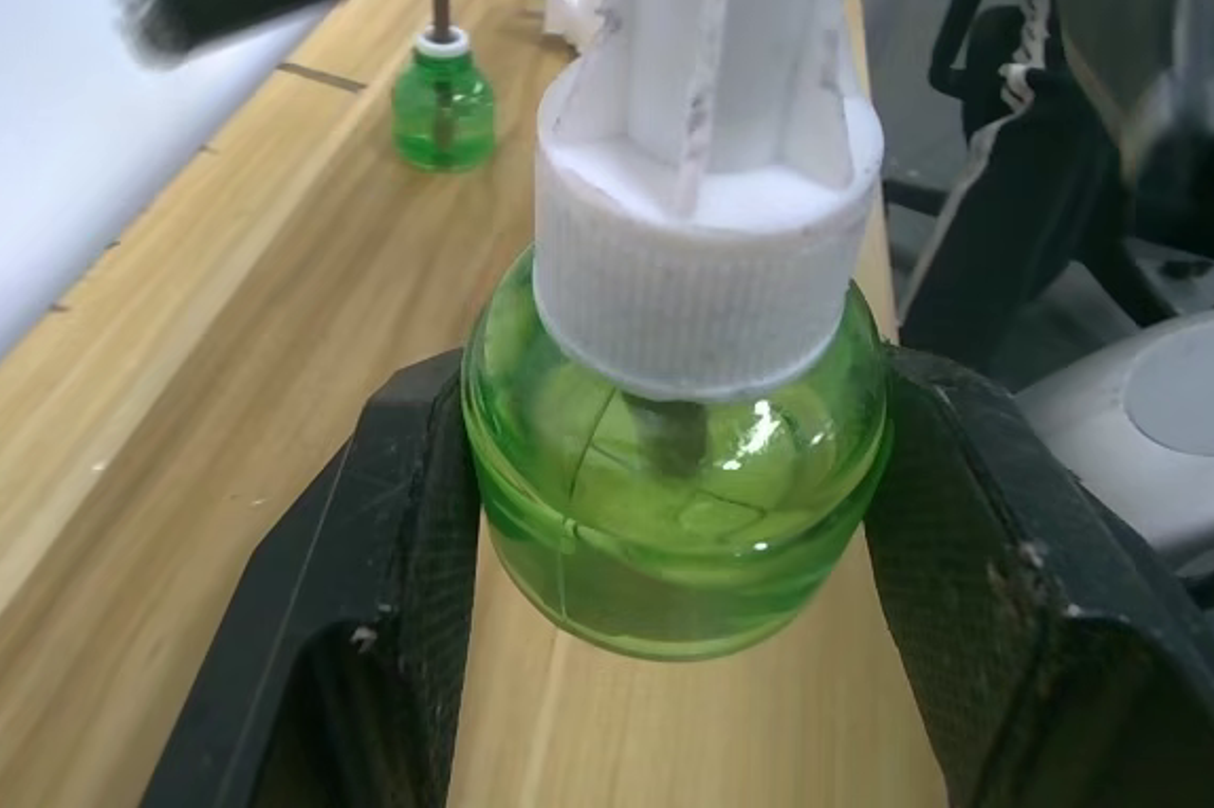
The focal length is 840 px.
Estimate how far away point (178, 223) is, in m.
0.311
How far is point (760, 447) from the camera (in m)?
0.069
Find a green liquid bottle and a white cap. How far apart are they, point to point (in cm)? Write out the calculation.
Green liquid bottle: pixel (652, 491), depth ~ 6.9 cm
White cap: pixel (709, 151), depth ~ 5.6 cm
Gap in the image plane ~ 2.6 cm
Depth gap = 6.9 - 5.6 = 1.3 cm
Total distance = sqrt(gap in the image plane**2 + depth gap**2) = sqrt(2.6**2 + 1.3**2) = 2.9 cm
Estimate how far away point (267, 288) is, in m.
0.292
